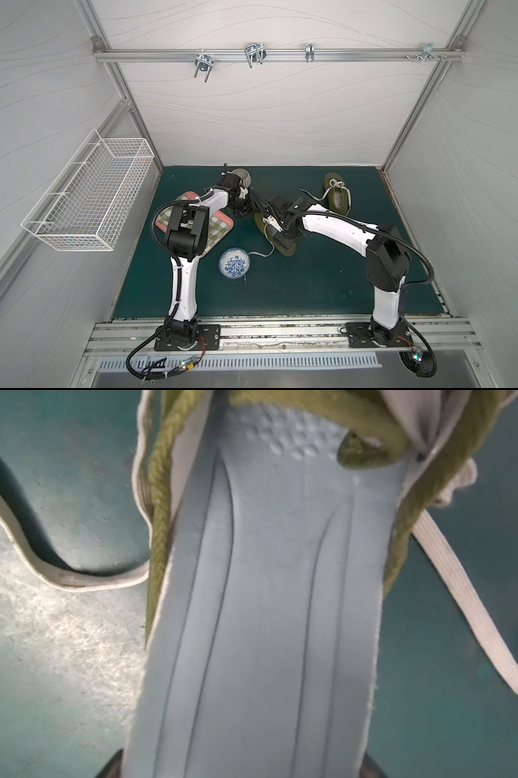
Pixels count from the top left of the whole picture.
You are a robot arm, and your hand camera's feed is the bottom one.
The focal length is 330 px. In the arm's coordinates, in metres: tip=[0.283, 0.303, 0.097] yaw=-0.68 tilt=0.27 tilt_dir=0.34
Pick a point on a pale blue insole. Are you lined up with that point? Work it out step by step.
Pale blue insole: at (262, 625)
Where the gripper would land: (245, 775)
Offset right in the picture ~ 0.004 m
Offset up in the picture ~ 0.043 m
Picture right, in the arm's axes = (cos(yaw), sin(yaw)) = (cos(-0.68), sin(-0.68)) = (0.778, -0.629)
Picture up, in the arm's axes = (-sin(yaw), cos(yaw)) = (0.629, 0.778)
Move = offset right * picture right + offset up * picture up = 0.004 * (0.778, -0.629) + 0.043 * (0.629, 0.778) = (0.030, 0.031) m
Target = tip + move = (0.283, 0.303) + (0.030, 0.031) = (0.313, 0.334) m
Distance to move = sqrt(0.030**2 + 0.031**2) = 0.043 m
Lined up (within 0.02 m)? 0.043 >= 0.02, so no
